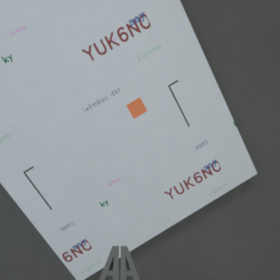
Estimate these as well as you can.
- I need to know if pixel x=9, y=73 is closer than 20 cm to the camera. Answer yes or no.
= yes
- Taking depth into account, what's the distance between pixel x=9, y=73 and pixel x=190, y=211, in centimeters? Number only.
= 16.0
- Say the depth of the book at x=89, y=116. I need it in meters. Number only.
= 0.146
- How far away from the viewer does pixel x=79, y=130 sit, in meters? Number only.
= 0.146
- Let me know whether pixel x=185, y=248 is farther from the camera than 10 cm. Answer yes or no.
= yes
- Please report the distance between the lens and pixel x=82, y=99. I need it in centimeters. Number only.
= 14.3
